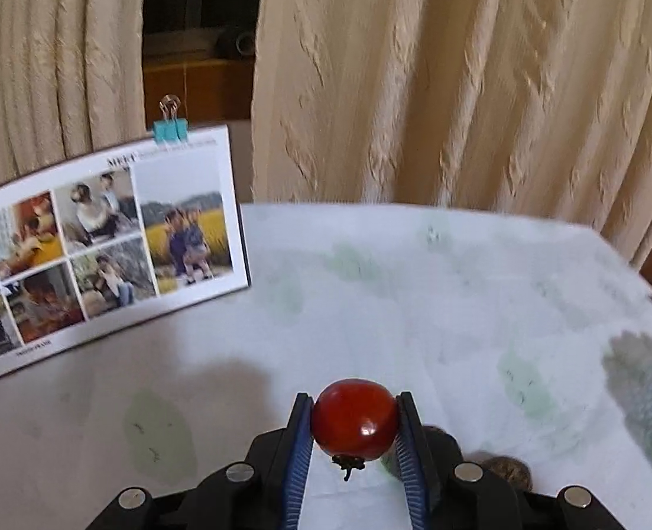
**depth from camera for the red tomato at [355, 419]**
4.0 inches

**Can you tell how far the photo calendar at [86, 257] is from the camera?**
9.3 inches

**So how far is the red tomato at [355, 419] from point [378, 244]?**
12.0 inches

